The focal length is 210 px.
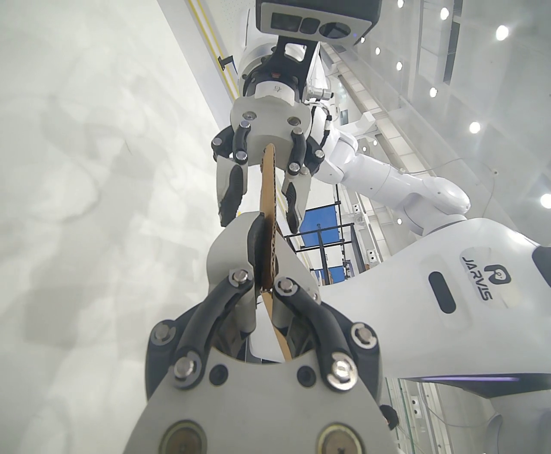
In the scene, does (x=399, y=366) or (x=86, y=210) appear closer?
(x=86, y=210)

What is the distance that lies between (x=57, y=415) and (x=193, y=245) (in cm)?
26.9

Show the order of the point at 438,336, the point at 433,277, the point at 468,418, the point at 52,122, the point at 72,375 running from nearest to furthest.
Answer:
the point at 72,375, the point at 52,122, the point at 438,336, the point at 433,277, the point at 468,418

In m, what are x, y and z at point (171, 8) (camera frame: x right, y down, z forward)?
(-0.774, -1.880, 1.587)

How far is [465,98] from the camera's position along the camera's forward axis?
3164mm

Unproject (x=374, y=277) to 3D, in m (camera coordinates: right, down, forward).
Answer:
(0.236, 0.100, 0.432)

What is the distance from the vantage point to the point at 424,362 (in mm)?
319

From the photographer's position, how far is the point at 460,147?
357.4 centimetres

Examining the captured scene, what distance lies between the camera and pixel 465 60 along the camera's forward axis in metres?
2.888

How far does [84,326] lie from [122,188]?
0.524ft

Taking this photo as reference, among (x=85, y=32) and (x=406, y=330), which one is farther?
(x=406, y=330)

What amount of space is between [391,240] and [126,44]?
574.3 centimetres

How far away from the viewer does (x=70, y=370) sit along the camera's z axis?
0.535 feet

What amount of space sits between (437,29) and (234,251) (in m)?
5.599

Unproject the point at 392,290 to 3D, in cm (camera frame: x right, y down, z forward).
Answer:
(24.7, 11.5, 38.4)

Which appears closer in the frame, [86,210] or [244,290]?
[244,290]

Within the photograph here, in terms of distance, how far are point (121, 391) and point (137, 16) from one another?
552mm

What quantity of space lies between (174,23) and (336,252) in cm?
341.8

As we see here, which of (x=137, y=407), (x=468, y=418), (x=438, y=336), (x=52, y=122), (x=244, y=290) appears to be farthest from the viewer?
(x=468, y=418)

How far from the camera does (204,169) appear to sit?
47.2cm

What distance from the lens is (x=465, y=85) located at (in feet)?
10.062

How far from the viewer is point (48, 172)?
17.6cm

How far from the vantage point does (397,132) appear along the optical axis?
16.035 ft
